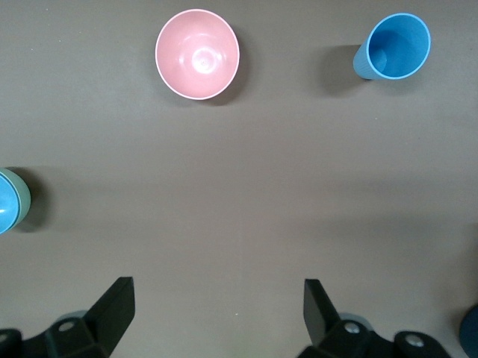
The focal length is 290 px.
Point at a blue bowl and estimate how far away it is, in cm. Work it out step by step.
Location: (16, 199)
Opposite edges: (15, 174), (15, 225)
Apparent size = 225 - 174 = 51 px
True size ≈ 9.9 cm
Distance from the camera = focal length × true size / apparent size = 290 × 9.9 / 51 = 56.3 cm
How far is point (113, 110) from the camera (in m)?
0.54
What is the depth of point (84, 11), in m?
0.51
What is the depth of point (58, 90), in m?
0.54
